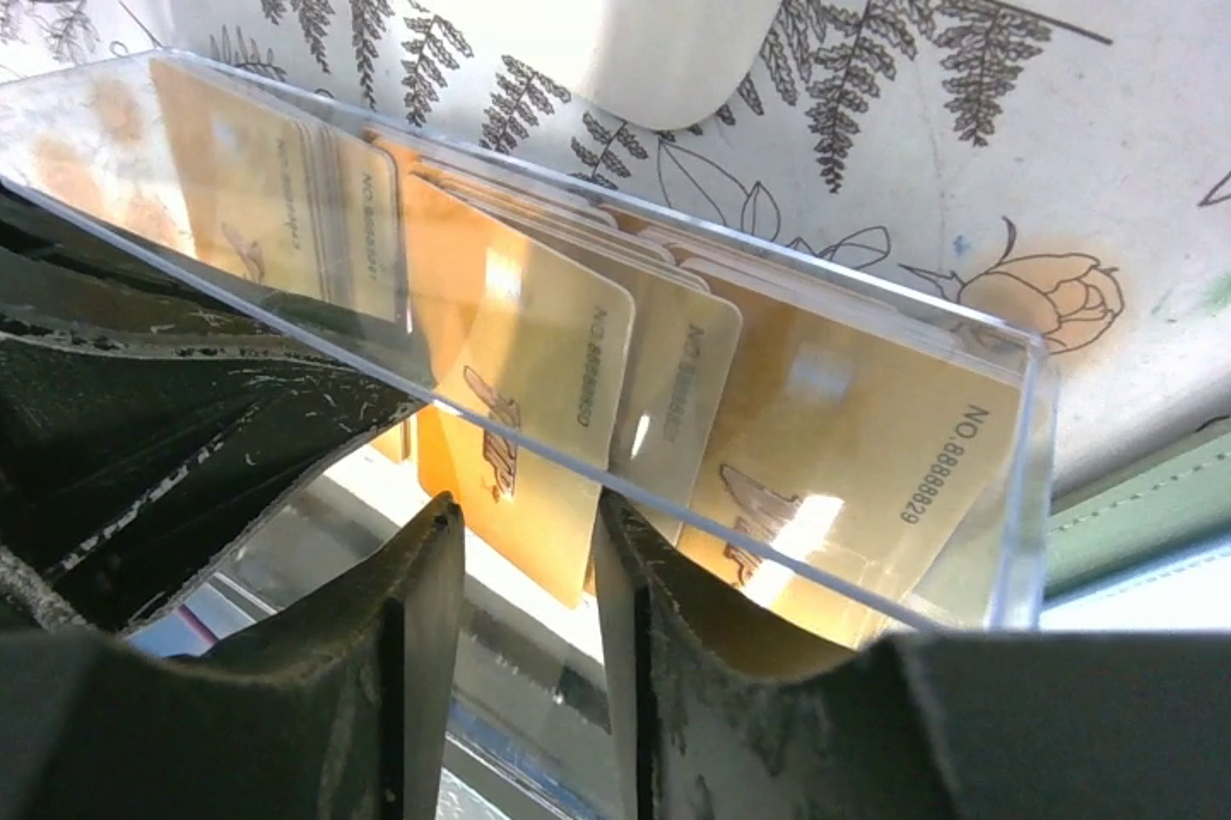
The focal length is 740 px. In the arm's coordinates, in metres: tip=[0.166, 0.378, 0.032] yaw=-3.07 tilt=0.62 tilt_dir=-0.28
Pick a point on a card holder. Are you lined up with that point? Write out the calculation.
Card holder: at (895, 308)
Spot straight below the gripper: (550, 485)
Gap right in the picture ~ 0.051 m
Gap up in the picture ~ 0.050 m
Picture right, in the arm's axes = (cos(yaw), sin(yaw)) = (cos(-3.07), sin(-3.07)) = (-0.997, -0.072)
Picture up, in the arm's axes = (-sin(yaw), cos(yaw)) = (0.072, -0.997)
Move = gap right * picture right + gap up * picture up = 0.051 * (-0.997, -0.072) + 0.050 * (0.072, -0.997) = (-0.047, -0.054) m
New position = tip + move = (0.166, 0.378) + (-0.047, -0.054) = (0.119, 0.324) m
Distance to move = sqrt((-0.047)**2 + (-0.054)**2) = 0.072 m
Lined up (within 0.02 m)? 0.072 >= 0.02, so no
